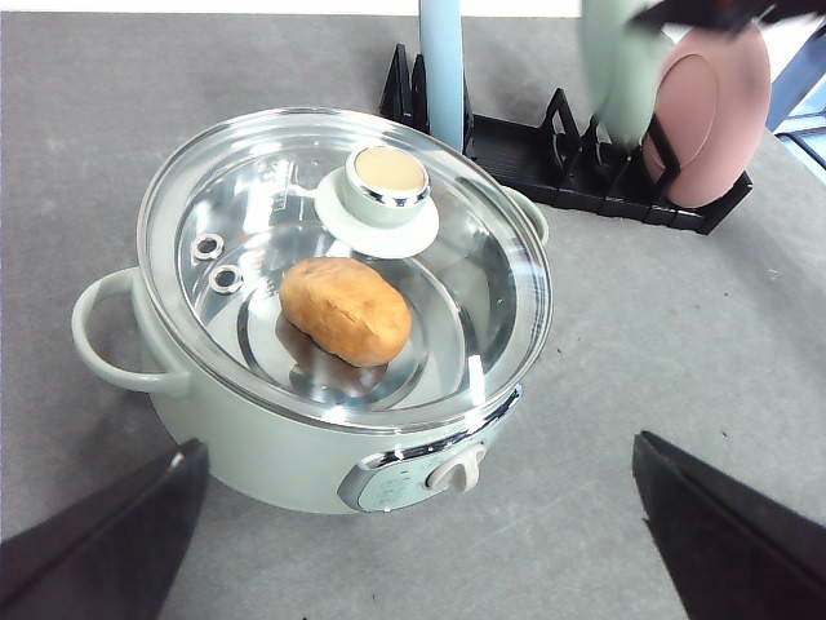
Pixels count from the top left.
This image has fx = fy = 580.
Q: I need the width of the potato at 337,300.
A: The width across the potato at 337,300 works out to 2.4 in.
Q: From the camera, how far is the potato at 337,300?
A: The depth of the potato at 337,300 is 14.5 in.
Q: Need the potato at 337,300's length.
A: The true length of the potato at 337,300, not its pixel size, is 3.5 in.
